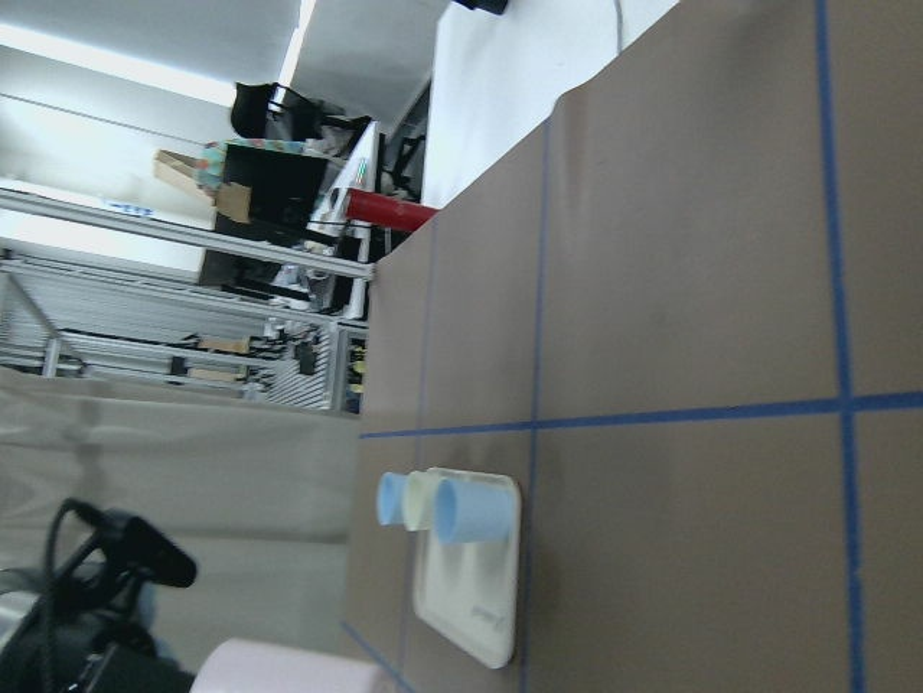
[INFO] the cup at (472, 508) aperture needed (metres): 0.068
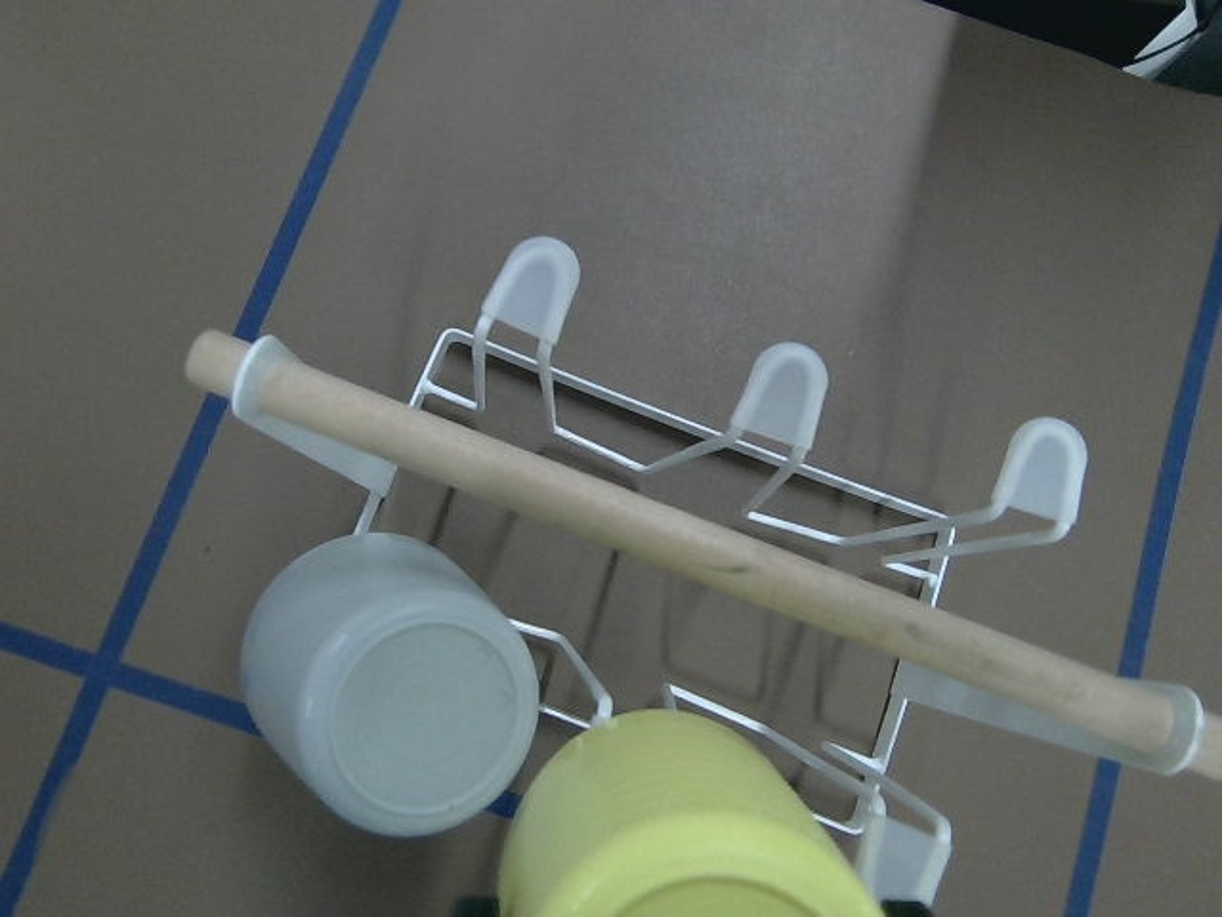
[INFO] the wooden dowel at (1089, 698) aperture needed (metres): 0.013
